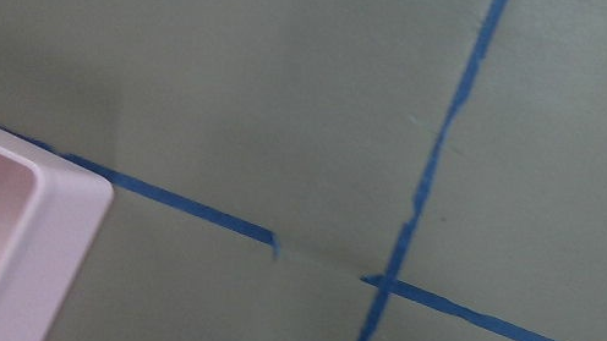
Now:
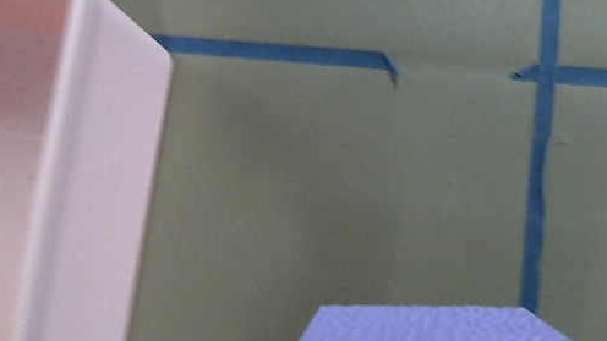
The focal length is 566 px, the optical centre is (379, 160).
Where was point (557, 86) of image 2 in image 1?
[391, 294]
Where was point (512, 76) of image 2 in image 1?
[361, 278]
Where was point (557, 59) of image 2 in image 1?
[397, 275]
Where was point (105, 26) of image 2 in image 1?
[54, 204]
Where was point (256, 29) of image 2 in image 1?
[183, 186]
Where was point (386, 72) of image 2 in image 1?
[270, 247]
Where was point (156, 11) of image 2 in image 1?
[112, 149]
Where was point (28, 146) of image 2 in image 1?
out of view
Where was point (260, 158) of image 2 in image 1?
[159, 285]
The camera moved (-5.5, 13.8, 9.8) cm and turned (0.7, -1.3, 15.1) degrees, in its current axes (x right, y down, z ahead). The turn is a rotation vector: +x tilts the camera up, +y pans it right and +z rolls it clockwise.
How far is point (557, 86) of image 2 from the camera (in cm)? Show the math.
In image 1: (391, 294)
Lens distortion: small
Corrected for the turn = (391, 294) rotated by (-0.7, 1.3, -15.1) degrees = (439, 292)
Shift in y = 292 - 86 = 206 px
Pixels from centre = 292 - 160 = 132 px
Depth = (focal length * move down - pixels from centre * move ahead) / shift = (566 * 13.8 - 132 * 9.8) / 206 = (7810.8 - 1293.6) / 206 = 6517.2 / 206 = 31.6 cm
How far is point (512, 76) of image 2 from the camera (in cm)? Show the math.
In image 1: (361, 278)
Lens distortion: small
Corrected for the turn = (361, 278) rotated by (-0.7, 1.3, -15.1) degrees = (406, 284)
Shift in y = 284 - 76 = 208 px
Pixels from centre = 284 - 160 = 124 px
Depth = (focal length * move down - pixels from centre * move ahead) / shift = (566 * 13.8 - 124 * 9.8) / 208 = (7810.8 - 1215.2) / 208 = 6595.6 / 208 = 31.7 cm
